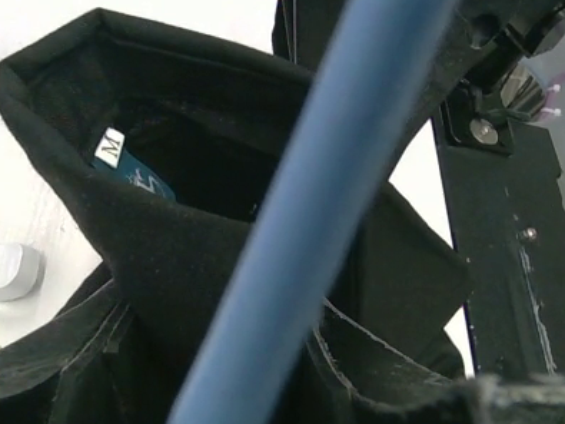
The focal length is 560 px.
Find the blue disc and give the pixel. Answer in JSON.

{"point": null}

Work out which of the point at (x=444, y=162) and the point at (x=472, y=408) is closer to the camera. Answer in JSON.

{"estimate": "point at (x=472, y=408)"}

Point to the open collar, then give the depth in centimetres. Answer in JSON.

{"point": [135, 205], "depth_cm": 9.3}

